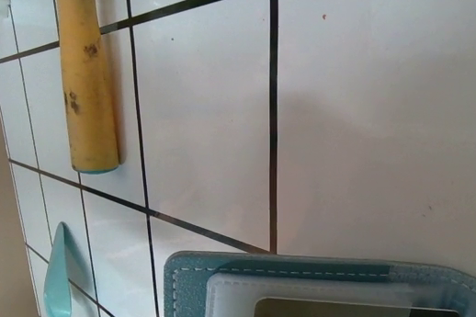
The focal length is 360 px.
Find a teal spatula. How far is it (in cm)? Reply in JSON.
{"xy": [63, 291], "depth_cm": 28.7}
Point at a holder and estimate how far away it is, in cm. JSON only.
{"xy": [187, 300], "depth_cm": 9.2}
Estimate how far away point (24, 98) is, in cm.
32.4
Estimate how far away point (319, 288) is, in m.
0.089
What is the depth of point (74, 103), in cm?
19.1
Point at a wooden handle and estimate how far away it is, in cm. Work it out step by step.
Position in the image: (85, 79)
Edges: (63, 81), (108, 76)
Size in the image = √((108 − 63)² + (81 − 76)²) = 45 px
Actual size ≈ 2.3 cm
Depth = focal length × actual size / size in the image = 360 × 2.3 / 45 = 18.4 cm
